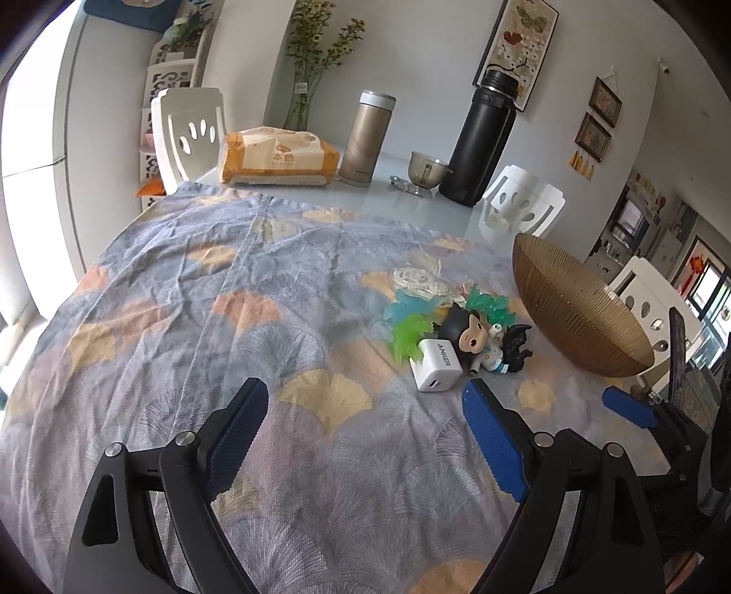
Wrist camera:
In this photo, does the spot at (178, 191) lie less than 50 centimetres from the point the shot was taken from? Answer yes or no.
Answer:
Yes.
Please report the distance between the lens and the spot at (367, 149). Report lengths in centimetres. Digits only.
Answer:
48.3
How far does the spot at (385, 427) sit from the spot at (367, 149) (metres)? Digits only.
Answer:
0.495
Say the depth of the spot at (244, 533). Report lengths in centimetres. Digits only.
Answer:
9.0
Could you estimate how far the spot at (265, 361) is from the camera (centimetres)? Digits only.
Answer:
17.0
